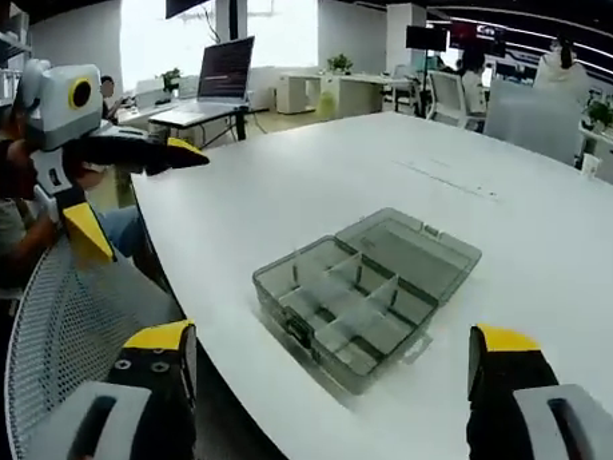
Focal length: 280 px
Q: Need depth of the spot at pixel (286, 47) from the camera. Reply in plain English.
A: The depth at the spot at pixel (286, 47) is 452.1 cm.
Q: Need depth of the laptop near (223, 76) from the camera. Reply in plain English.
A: The depth at the laptop near (223, 76) is 91.9 cm.
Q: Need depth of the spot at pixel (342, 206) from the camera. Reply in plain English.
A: The depth at the spot at pixel (342, 206) is 50.8 cm.
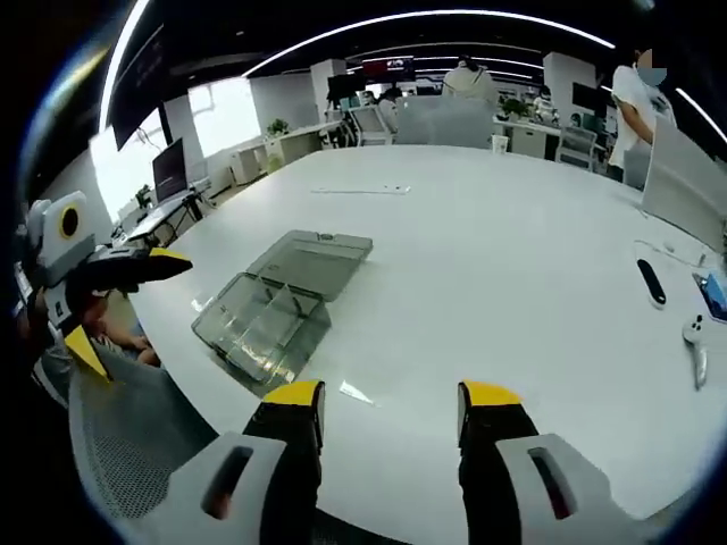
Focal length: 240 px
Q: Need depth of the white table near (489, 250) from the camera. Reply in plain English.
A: The depth at the white table near (489, 250) is 34.8 cm.
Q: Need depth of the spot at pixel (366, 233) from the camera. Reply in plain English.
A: The depth at the spot at pixel (366, 233) is 42.9 cm.
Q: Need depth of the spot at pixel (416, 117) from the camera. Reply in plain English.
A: The depth at the spot at pixel (416, 117) is 100.9 cm.
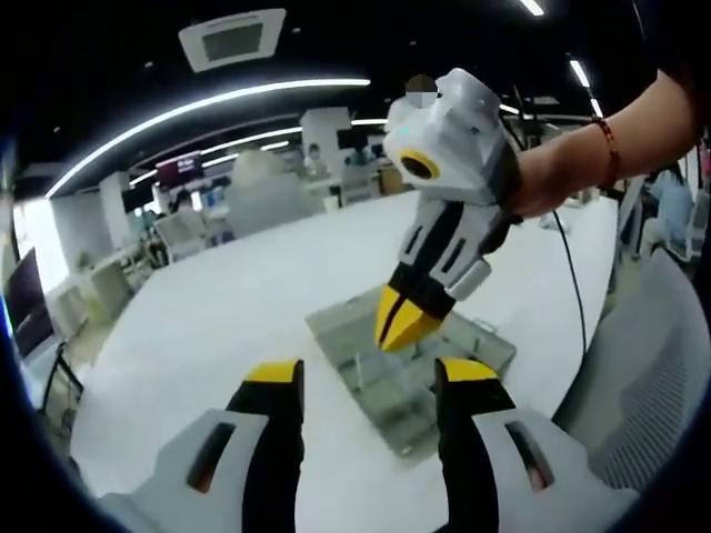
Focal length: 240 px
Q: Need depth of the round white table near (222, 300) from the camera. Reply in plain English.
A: The depth at the round white table near (222, 300) is 49.5 cm.
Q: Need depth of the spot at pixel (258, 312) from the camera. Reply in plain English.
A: The depth at the spot at pixel (258, 312) is 43.2 cm.
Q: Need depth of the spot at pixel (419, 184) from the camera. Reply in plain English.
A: The depth at the spot at pixel (419, 184) is 16.6 cm.
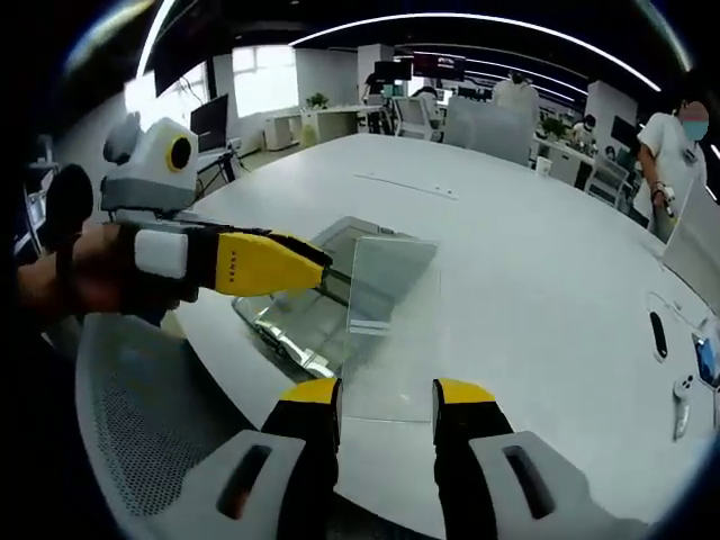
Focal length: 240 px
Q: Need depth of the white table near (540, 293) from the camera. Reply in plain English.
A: The depth at the white table near (540, 293) is 31.1 cm.
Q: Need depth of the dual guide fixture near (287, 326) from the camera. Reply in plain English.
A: The depth at the dual guide fixture near (287, 326) is 27.8 cm.
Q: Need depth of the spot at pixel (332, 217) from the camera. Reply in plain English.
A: The depth at the spot at pixel (332, 217) is 46.8 cm.
